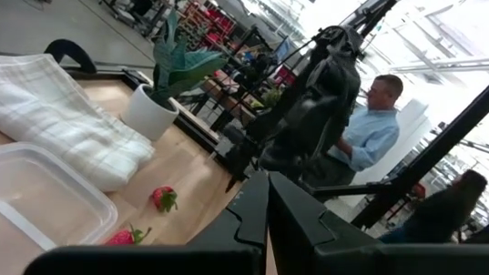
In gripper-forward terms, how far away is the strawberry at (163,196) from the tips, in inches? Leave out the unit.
11.3
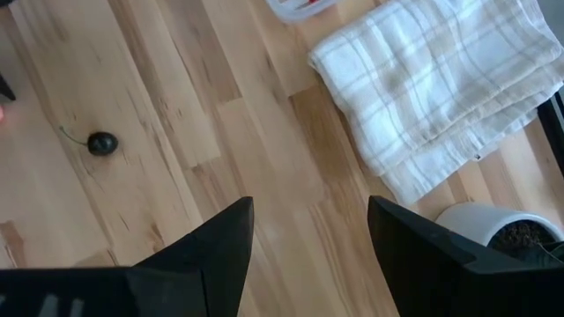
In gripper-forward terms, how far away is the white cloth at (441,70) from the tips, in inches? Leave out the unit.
8.8
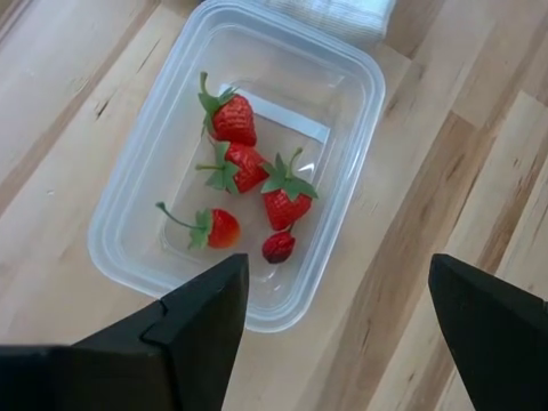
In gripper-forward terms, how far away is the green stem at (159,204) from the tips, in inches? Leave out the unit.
5.2
